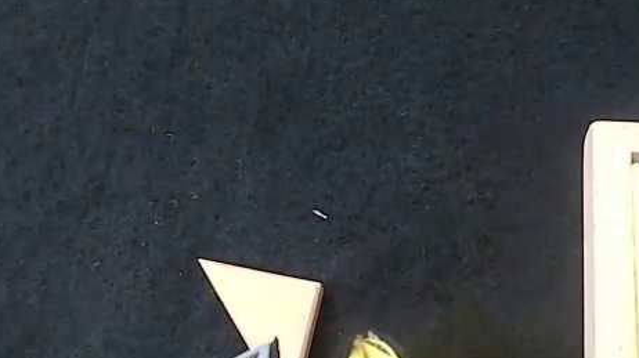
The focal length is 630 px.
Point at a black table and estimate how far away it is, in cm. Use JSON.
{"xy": [89, 93], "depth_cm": 20.6}
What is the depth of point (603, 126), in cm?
16.8
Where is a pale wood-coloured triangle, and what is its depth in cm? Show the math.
Position in the image: (270, 302)
Edges: (243, 338), (323, 292)
Span in the image = sqrt((323 - 243)^2 + (338 - 292)^2) = 92 px
Real span ≈ 2.4 cm
Distance from the camera = focal length * real span / span in the image = 630 * 2.4 / 92 = 16.4 cm
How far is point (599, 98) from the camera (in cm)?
17.8
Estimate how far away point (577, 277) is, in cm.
16.1
